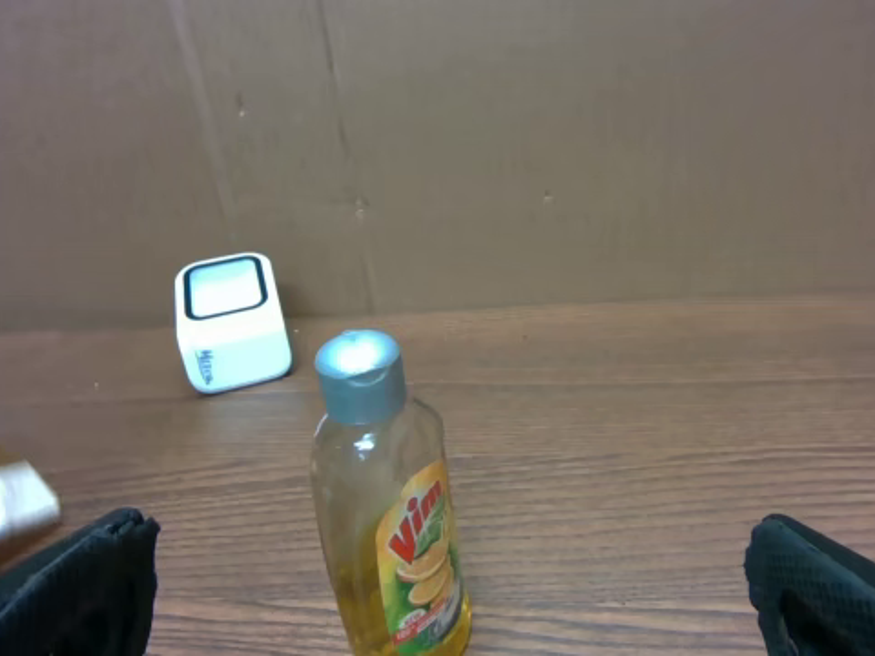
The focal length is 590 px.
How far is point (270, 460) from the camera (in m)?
0.431
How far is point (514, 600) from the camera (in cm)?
30.2
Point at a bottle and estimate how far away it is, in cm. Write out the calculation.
Position in the image: (385, 511)
Opposite edges: (317, 506), (446, 486)
Size in pixels = √((446 − 317)² + (506 − 486)²) = 131 px
Actual size ≈ 5.2 cm
Depth = focal length × actual size / size in pixels = 590 × 5.2 / 131 = 23.4 cm
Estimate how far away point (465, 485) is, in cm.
38.6
